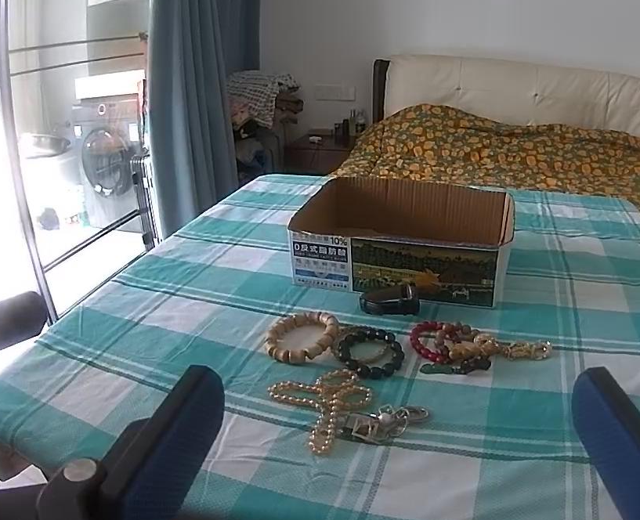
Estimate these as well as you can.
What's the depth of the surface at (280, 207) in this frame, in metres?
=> about 0.961 m
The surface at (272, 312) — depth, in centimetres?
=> about 60.6 cm
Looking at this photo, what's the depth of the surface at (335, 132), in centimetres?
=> about 294.9 cm
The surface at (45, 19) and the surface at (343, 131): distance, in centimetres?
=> about 235.7 cm
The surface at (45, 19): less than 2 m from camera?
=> no
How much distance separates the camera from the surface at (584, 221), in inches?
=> about 32.5 in
